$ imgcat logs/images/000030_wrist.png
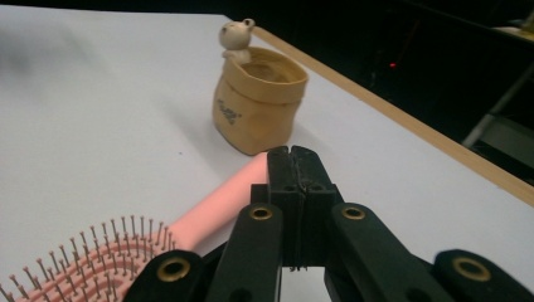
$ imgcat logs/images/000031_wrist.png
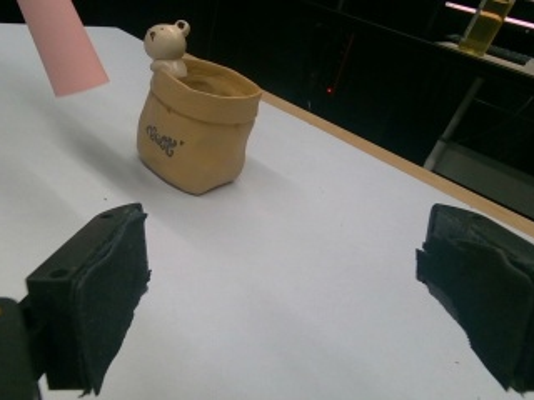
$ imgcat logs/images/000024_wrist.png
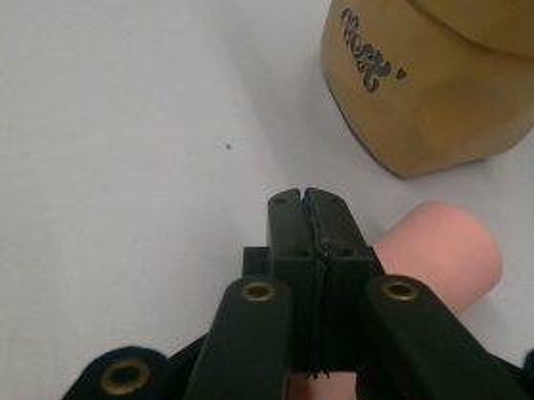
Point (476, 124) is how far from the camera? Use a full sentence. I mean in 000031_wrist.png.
Point (476, 124) lies at roughly 150.3 cm from the camera.
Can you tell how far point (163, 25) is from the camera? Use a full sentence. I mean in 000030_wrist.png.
The range from the camera to point (163, 25) is 49.8 cm.
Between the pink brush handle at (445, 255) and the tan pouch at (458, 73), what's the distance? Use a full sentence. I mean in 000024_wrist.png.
A string stretched from the pink brush handle at (445, 255) to the tan pouch at (458, 73) would measure 4.9 cm.
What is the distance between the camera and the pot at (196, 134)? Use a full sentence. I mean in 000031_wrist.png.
The camera is separated from the pot at (196, 134) by 23.8 cm.
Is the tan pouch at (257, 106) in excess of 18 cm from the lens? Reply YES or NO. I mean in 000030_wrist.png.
YES
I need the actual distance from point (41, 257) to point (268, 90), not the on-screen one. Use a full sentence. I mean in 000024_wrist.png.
The estimated distance from point (268, 90) to point (41, 257) is 10.0 cm.
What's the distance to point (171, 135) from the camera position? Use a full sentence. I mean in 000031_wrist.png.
In camera coordinates, point (171, 135) has a depth of 24.3 cm.
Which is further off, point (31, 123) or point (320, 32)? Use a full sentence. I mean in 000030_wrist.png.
Between point (31, 123) and point (320, 32), the one lying at greater depth is point (320, 32).
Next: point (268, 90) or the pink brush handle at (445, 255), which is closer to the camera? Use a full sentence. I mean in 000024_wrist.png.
Of point (268, 90) and the pink brush handle at (445, 255), the lower depth value goes to the pink brush handle at (445, 255).
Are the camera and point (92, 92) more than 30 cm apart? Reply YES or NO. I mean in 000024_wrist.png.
NO
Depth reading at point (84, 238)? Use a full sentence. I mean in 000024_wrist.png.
From the look of it, point (84, 238) is 12.5 cm from the camera.
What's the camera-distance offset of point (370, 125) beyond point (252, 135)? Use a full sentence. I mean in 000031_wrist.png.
Point (370, 125) sits deeper in the scene than point (252, 135), by 135.8 cm.
